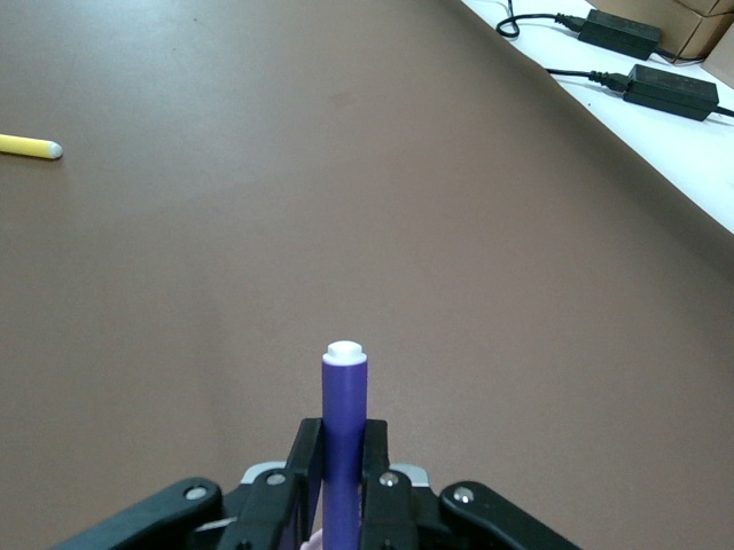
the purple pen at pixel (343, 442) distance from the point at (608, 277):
34cm
